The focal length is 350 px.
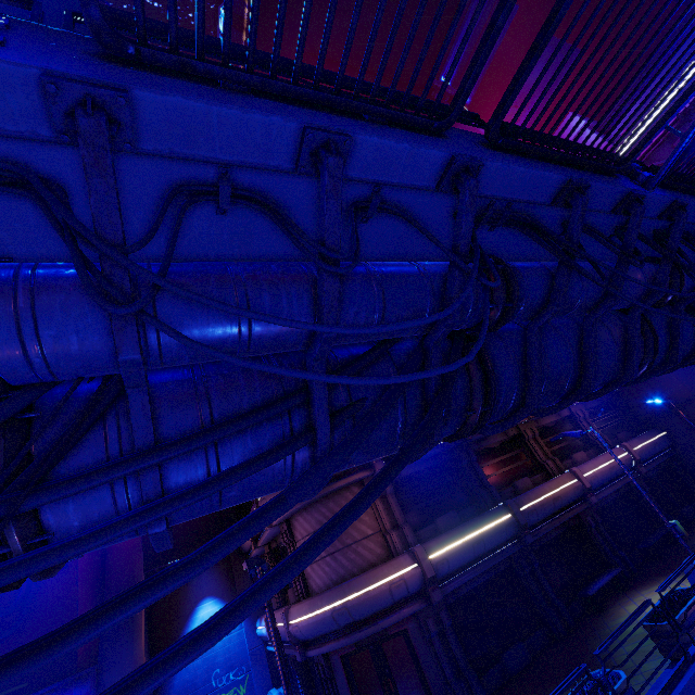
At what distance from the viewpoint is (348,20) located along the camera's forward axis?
47.3 meters

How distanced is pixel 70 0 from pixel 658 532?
2715 cm

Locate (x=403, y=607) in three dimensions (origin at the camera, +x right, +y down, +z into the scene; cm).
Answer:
(190, 885, 1182)

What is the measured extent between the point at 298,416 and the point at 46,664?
2.22m

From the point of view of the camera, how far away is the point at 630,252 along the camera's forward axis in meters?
5.07

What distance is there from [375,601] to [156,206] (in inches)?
524

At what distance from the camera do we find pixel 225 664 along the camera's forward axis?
19453 mm

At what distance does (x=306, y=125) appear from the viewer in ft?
8.52

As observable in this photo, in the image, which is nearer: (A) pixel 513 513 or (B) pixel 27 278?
(B) pixel 27 278

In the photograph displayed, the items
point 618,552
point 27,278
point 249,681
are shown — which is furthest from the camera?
point 249,681

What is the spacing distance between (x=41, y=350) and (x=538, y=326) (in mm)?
5424

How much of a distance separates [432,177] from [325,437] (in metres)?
2.79

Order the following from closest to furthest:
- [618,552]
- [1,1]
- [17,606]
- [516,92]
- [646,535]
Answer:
[1,1]
[516,92]
[17,606]
[618,552]
[646,535]

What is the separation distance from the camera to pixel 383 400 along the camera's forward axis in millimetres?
3508

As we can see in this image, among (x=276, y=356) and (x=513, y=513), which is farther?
(x=513, y=513)

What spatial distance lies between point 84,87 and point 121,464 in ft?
7.89

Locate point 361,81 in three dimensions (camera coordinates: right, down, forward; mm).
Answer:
(109, -2133, 2791)

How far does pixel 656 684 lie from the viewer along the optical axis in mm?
8430

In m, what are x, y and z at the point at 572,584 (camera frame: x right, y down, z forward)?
(9.73, 10.25, 15.01)

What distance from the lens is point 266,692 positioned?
18.9 m

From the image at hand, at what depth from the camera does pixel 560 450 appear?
1972cm

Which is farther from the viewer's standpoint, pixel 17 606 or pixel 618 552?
pixel 618 552

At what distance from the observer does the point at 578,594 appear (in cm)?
1394
